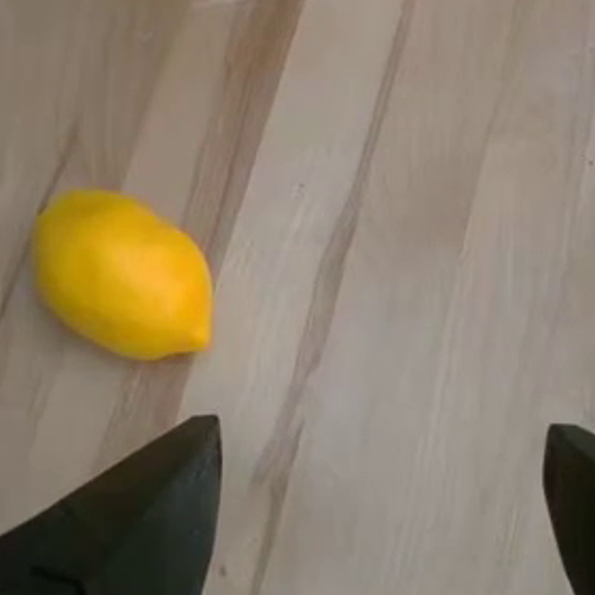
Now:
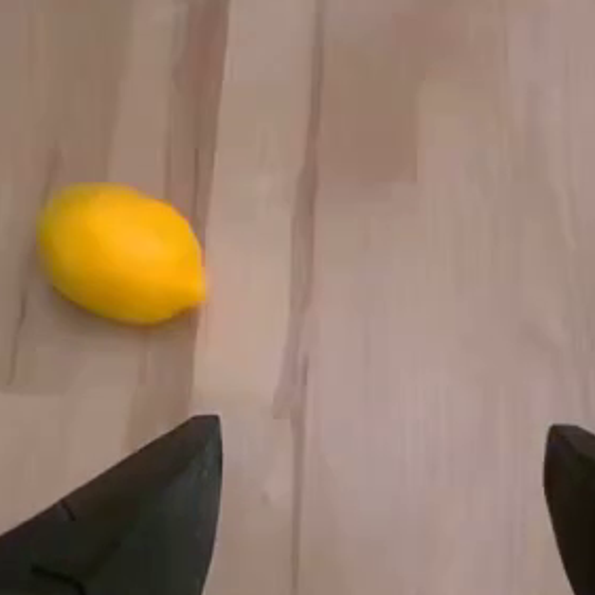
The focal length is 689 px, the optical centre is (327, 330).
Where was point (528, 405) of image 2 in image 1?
[524, 521]
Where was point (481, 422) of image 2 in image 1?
[472, 530]
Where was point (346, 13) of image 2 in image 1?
[426, 42]
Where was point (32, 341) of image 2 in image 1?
[7, 344]
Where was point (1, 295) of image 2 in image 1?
out of view
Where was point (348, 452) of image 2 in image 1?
[324, 535]
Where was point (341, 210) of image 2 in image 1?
[374, 265]
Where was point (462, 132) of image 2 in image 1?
[522, 204]
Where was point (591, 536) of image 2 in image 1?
on the gripper
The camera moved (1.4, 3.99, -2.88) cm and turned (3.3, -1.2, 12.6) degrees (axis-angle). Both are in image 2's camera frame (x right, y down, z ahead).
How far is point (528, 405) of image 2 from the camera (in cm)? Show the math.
Same point in image 1: (524, 521)
Lens distortion: small
Corrected for the turn = (524, 521) rotated by (-3.3, 1.2, -12.6) degrees = (585, 515)
Parallax in y = 515 - 405 = 110 px
Pixels from centre = 515 - 330 = 185 px
Depth = (focal length × move down - pixels from centre × move ahead) / parallax = (689 × 3.99 - 185 × (-2.88)) / 110 = (2749.11 - (-532.8)) / 110 = 3281.91 / 110 = 29.8 cm
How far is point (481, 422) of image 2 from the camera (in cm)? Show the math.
Same point in image 1: (472, 530)
Lens distortion: small
Corrected for the turn = (472, 530) rotated by (-3.3, 1.2, -12.6) degrees = (535, 535)
Parallax in y = 535 - 422 = 113 px
Pixels from centre = 535 - 330 = 205 px
Depth = (focal length × move down - pixels from centre × move ahead) / parallax = (689 × 3.99 - 205 × (-2.88)) / 113 = (2749.11 - (-590.4)) / 113 = 3339.51 / 113 = 29.6 cm
